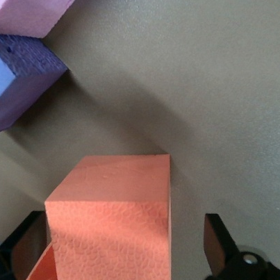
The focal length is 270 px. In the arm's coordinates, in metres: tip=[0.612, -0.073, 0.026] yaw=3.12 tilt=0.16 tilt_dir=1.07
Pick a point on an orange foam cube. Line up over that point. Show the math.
Orange foam cube: pixel (113, 226)
Spot straight below the gripper: (125, 227)
Gap right in the image ≈ 0.000 m
Gap up in the image ≈ 0.022 m
Image right, in the arm's axes = (cos(yaw), sin(yaw)) = (cos(3.12), sin(3.12)) = (-1.000, 0.022)
Image up, in the arm's axes = (-sin(yaw), cos(yaw)) = (-0.022, -1.000)
Move = gap right · image right + gap up · image up = 0.000 · (-1.000, 0.022) + 0.022 · (-0.022, -1.000) = (0.000, -0.022) m
Target = tip + move = (0.612, -0.073) + (0.000, -0.022) = (0.612, -0.095) m
Length of the move = √(0.000² + (-0.022)²) = 0.022 m
Lined up already (within 0.02 m)? 0.022 ≥ 0.02, so no
